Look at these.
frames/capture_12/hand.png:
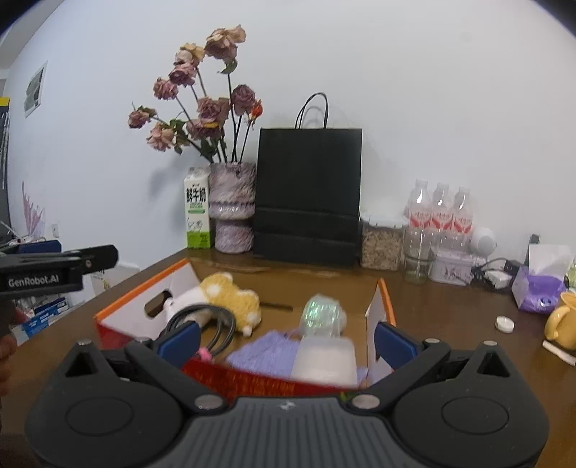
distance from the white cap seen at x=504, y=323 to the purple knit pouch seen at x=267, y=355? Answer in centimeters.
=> 41.7 cm
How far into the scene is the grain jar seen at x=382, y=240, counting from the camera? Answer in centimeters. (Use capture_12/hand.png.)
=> 59.2 cm
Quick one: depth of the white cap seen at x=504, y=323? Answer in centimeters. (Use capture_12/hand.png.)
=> 35.7 cm
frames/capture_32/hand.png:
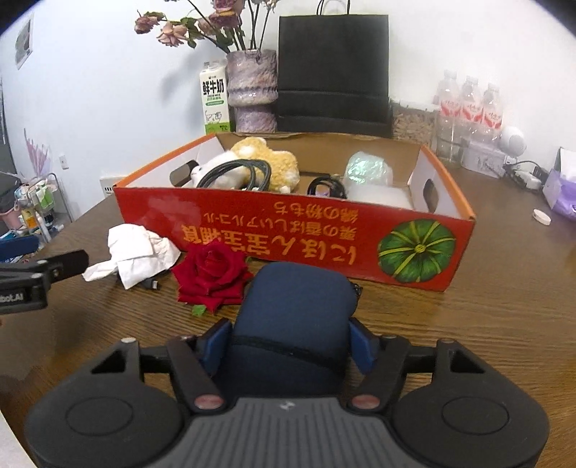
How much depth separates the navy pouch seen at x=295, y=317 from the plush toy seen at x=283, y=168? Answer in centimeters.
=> 19.1 cm
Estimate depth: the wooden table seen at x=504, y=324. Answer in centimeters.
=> 16.5 cm
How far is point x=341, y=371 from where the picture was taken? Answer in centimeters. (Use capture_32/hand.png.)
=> 11.8 cm
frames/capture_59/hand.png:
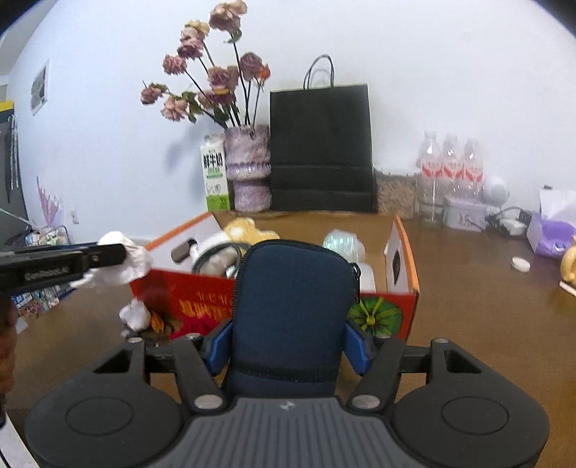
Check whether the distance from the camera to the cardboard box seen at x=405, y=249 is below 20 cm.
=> Nope
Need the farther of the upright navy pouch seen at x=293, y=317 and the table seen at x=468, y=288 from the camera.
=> The table
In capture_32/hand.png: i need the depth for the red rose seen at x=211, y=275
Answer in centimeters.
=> 18.6 cm
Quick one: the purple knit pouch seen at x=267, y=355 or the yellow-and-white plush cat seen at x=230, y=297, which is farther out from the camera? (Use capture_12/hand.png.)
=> The yellow-and-white plush cat
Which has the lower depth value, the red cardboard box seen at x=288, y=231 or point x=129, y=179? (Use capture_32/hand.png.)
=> The red cardboard box seen at x=288, y=231
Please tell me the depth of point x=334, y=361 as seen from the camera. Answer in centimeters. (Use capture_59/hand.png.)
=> 11.5 cm
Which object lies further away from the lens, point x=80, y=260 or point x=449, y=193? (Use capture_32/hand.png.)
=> Point x=449, y=193
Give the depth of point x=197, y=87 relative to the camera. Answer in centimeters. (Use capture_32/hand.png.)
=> 67.8 cm
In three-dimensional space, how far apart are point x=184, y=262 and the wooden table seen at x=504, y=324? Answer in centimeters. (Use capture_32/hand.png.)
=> 26.8 cm
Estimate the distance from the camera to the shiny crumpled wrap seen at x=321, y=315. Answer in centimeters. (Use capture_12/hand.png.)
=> 32.6 cm
